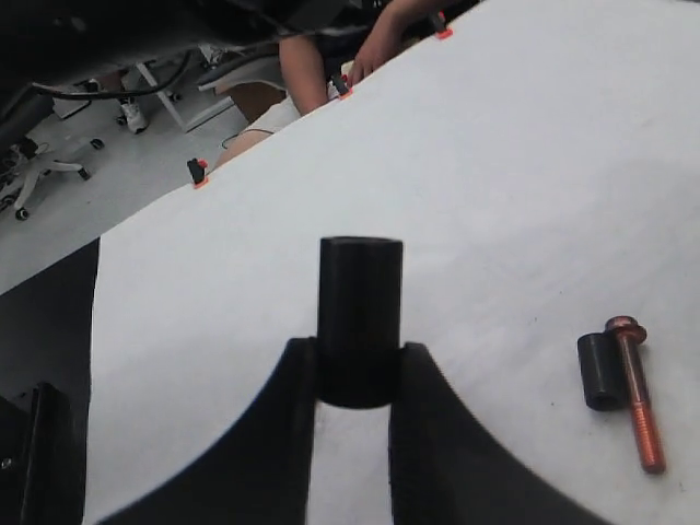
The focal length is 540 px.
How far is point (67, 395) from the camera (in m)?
0.442
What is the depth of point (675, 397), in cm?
25.2
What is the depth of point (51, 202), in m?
3.282
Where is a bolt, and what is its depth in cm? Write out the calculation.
Location: (623, 327)
Opposite edges: (622, 316), (663, 471)
Size in the image = √((663 - 622)² + (471 - 316)²) = 160 px
Real size ≈ 7.4 cm
Depth = focal length × real size / size in the image = 540 × 7.4 / 160 = 25.0 cm
